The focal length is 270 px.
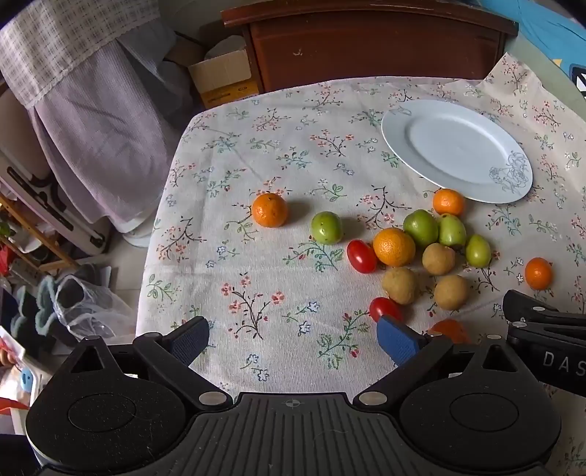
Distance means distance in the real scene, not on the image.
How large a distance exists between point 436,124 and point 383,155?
11.0cm

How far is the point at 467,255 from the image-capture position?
200mm

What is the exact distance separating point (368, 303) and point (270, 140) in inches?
9.48

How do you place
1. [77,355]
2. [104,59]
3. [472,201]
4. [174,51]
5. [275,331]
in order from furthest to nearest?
1. [174,51]
2. [104,59]
3. [472,201]
4. [275,331]
5. [77,355]

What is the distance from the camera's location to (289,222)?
25.9cm

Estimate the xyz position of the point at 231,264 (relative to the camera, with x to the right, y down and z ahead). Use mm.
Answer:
(-56, 11, 241)

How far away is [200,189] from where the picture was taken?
0.30 m

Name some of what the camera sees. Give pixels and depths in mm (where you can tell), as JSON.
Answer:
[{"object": "brown wooden cabinet", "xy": [366, 40], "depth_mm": 315}, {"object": "tomato", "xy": [384, 308]}, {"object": "cardboard box", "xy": [223, 77], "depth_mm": 461}, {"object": "empty white plate", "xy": [455, 148], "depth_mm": 274}]

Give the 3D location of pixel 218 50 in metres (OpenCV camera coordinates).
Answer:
(-0.196, -0.524, 0.544)

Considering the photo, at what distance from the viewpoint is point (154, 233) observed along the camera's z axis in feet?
0.92

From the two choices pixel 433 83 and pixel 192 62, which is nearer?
pixel 433 83

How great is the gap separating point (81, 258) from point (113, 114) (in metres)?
0.53

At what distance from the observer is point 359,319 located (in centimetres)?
20.0

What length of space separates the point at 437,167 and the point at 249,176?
212 millimetres

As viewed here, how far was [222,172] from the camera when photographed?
1.025ft

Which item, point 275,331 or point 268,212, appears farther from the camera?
point 268,212

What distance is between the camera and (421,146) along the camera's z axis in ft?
0.92

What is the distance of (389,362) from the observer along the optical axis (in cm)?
17.8
